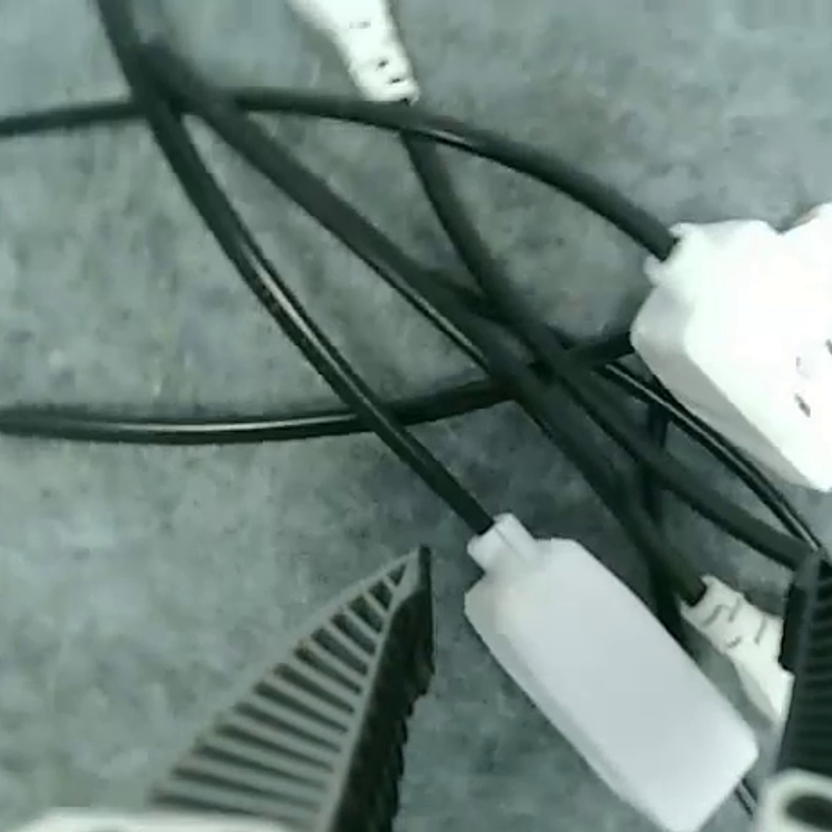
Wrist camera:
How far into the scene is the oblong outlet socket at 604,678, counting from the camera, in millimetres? 123
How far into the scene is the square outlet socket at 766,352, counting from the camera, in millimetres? 136
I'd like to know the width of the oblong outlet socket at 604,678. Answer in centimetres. 2.3
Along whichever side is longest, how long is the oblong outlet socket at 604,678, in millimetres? 54
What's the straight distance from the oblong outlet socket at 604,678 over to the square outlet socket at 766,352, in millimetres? 60
